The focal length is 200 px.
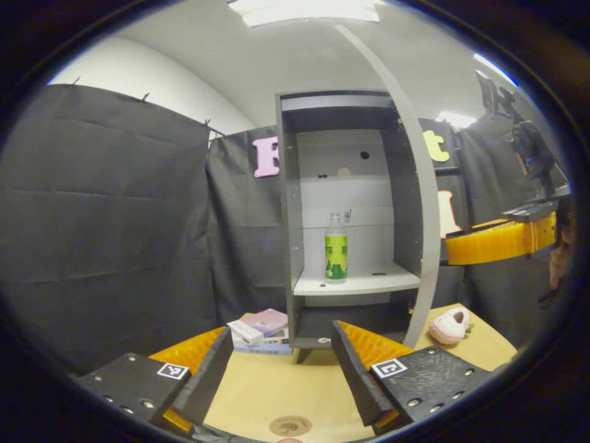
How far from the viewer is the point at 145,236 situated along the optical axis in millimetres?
792

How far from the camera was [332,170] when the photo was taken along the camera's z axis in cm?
77.1

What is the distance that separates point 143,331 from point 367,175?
138.7cm

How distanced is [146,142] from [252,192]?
2.533 ft

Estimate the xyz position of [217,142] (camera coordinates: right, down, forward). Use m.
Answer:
(-0.595, -0.714, 1.345)

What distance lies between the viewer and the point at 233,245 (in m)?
1.158

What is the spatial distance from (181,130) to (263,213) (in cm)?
87.9

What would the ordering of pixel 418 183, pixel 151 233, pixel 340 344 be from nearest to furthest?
pixel 340 344
pixel 418 183
pixel 151 233

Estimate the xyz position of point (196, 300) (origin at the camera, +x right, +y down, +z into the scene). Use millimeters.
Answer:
(-590, 552, 999)

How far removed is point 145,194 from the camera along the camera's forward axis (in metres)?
0.802

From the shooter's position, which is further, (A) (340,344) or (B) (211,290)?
(B) (211,290)

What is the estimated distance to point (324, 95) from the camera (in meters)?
0.496

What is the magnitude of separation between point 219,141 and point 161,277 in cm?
118.4

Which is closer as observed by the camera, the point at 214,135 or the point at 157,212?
the point at 157,212

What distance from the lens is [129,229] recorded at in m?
0.704

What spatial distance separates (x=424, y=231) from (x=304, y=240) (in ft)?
1.562

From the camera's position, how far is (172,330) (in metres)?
0.801

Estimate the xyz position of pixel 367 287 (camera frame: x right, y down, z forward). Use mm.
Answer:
(202, 200, 486)

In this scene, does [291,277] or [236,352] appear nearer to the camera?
[291,277]

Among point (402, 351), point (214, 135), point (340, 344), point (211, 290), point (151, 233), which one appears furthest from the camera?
point (214, 135)

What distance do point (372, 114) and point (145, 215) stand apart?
3.722 feet

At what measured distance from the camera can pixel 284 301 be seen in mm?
1091

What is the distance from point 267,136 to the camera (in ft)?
4.193
